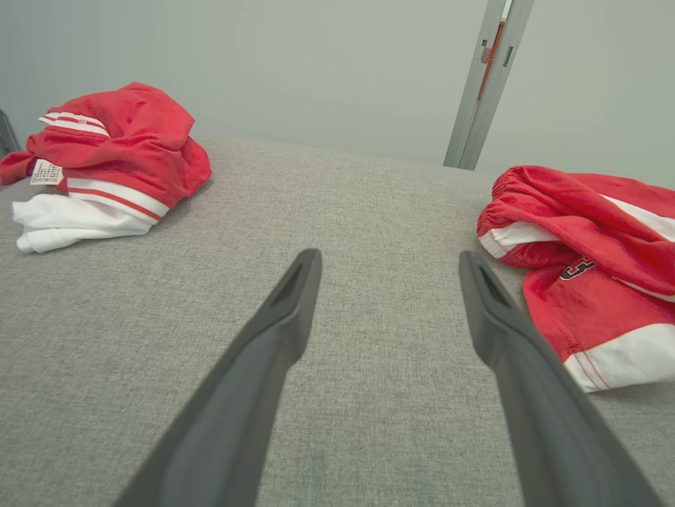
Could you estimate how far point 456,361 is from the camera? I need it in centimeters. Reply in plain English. From where the picture was taken, point 456,361 is about 20.0 cm away.
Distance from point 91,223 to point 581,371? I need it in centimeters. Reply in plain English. Taking depth into account, point 581,371 and point 91,223 are 33.4 cm apart.
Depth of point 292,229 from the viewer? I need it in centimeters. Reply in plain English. The camera sees point 292,229 at a depth of 28.3 cm.
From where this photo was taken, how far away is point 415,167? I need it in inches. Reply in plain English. The depth of point 415,167 is 16.7 in.
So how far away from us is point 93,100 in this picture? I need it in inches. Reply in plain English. From the lens, point 93,100 is about 12.7 in away.
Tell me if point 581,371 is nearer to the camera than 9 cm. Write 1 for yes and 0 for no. 0
